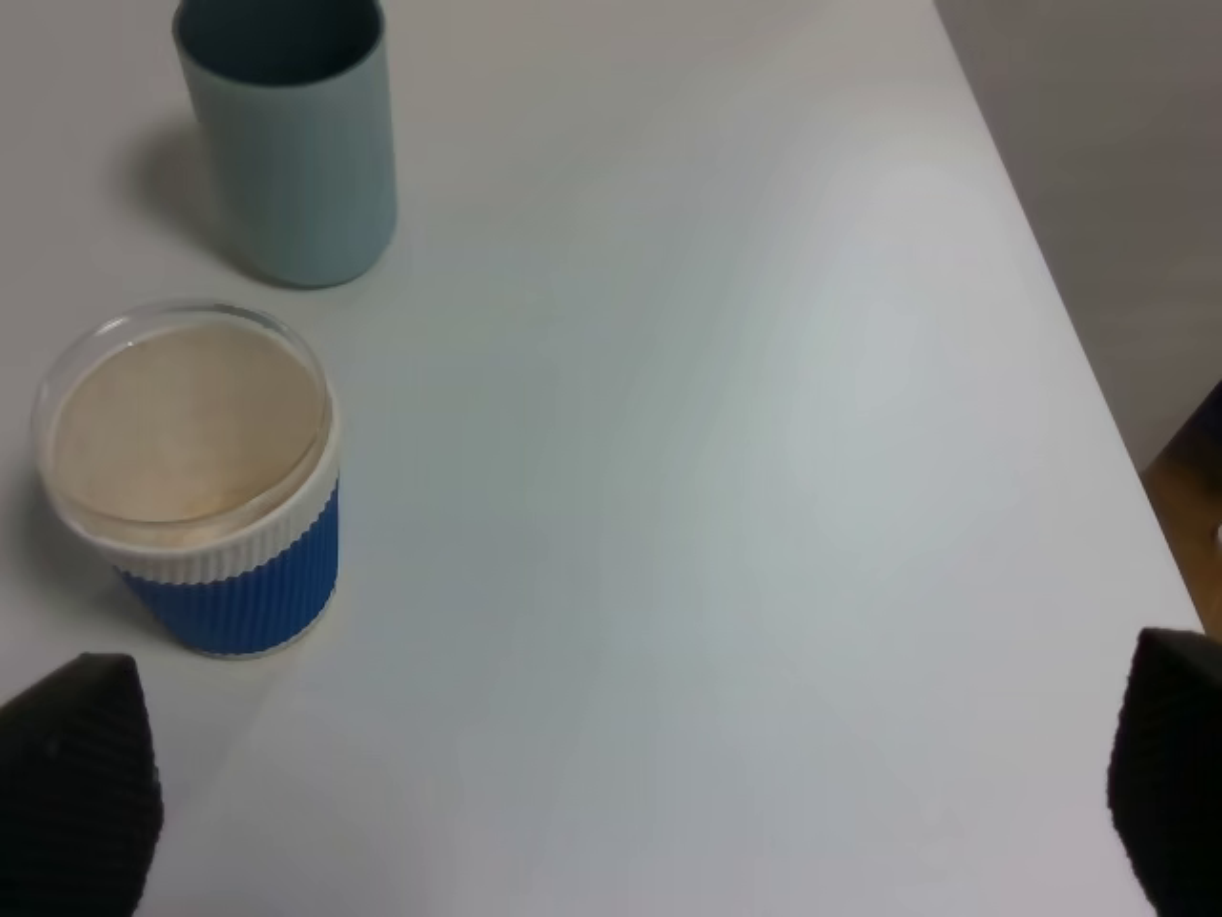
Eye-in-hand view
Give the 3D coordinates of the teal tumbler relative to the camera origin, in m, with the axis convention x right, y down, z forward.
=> [-0.105, -0.105, 0.381]
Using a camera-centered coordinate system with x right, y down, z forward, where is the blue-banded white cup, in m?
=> [-0.120, 0.008, 0.335]
